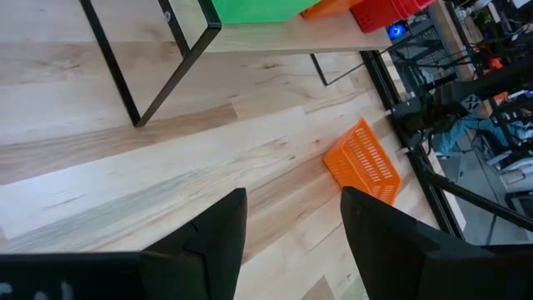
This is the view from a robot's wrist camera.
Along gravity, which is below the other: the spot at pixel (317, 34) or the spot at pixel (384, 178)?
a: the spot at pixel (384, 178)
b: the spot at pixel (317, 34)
a: the spot at pixel (384, 178)
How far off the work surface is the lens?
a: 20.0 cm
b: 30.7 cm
b: 30.7 cm
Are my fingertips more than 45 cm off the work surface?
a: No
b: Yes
a: No
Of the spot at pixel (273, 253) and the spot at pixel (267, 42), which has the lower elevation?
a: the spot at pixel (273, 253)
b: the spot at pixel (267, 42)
a: the spot at pixel (273, 253)
